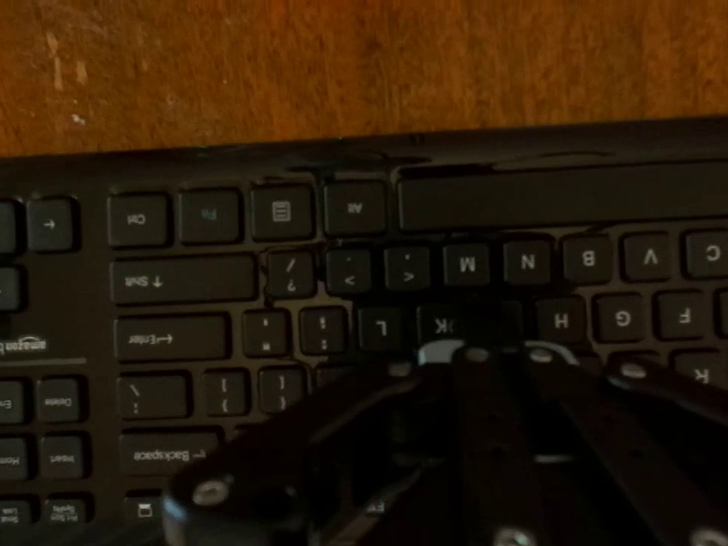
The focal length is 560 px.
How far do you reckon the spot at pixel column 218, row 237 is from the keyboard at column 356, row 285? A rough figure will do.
0.05 m
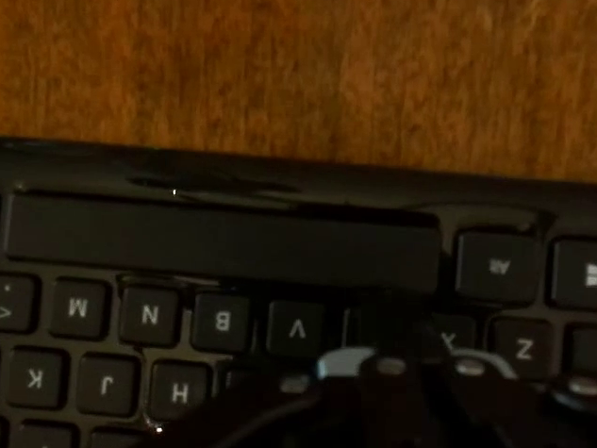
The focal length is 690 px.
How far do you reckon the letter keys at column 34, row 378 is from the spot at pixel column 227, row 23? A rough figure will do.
0.11 m
